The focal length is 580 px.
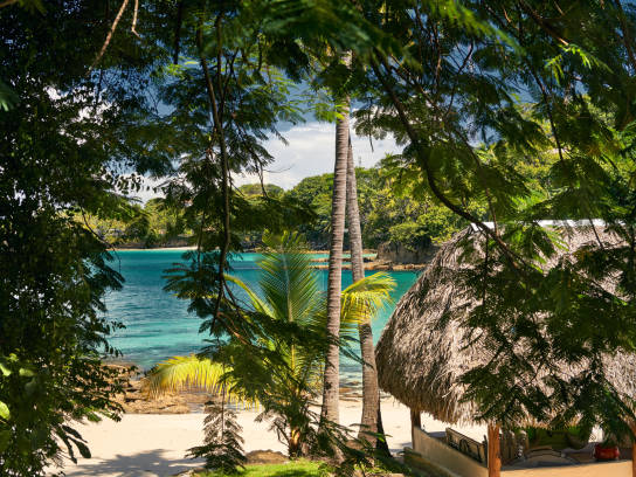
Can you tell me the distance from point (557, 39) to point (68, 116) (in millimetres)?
2638

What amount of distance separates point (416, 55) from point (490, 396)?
75.7 inches

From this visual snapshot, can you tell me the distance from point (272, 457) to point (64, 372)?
617 centimetres

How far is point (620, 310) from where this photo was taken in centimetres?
248

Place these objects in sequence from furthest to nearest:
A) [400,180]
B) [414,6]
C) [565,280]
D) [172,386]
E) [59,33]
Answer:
1. [172,386]
2. [400,180]
3. [59,33]
4. [565,280]
5. [414,6]

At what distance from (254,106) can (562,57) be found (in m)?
2.12

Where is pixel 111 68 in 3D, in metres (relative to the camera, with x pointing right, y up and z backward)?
(-1.32, 1.09, -3.73)

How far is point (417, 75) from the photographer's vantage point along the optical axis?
3364 mm

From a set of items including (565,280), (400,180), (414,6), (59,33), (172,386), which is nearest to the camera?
(414,6)

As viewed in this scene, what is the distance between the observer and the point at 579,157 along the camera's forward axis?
2.93 metres

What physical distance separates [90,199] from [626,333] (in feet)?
9.44

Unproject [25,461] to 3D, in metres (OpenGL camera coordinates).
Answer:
(-1.17, -0.89, -2.33)

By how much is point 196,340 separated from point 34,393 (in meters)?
23.4

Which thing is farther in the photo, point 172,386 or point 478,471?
point 172,386

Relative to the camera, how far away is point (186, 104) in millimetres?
3827

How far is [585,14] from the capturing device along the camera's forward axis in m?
2.31

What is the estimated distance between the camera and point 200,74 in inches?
138

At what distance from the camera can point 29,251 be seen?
9.65 feet

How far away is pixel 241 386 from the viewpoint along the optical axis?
2460mm

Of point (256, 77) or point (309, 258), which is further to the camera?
point (309, 258)

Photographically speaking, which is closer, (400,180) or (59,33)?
(59,33)

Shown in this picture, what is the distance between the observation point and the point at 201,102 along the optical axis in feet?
12.5

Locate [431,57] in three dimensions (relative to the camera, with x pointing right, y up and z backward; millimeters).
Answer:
(645, 1022, -3271)
